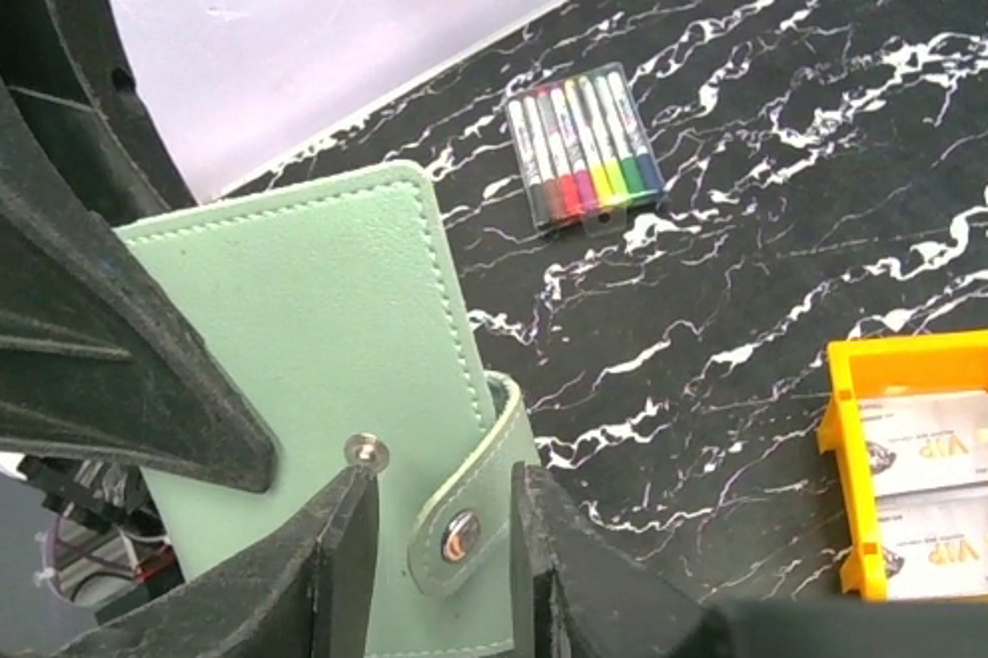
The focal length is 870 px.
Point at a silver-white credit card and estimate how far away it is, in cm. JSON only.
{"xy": [939, 445], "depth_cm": 51.8}
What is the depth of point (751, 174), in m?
0.66
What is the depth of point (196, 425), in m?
0.17
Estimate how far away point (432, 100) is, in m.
0.77
